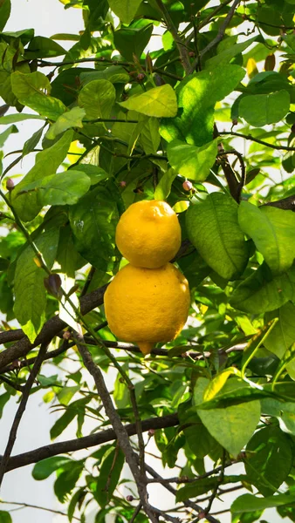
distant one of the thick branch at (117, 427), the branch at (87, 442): branch
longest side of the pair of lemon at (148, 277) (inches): 5
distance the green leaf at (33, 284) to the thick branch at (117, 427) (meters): 0.15
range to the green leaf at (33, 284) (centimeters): 102
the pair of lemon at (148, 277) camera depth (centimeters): 98
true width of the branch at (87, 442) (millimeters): 10
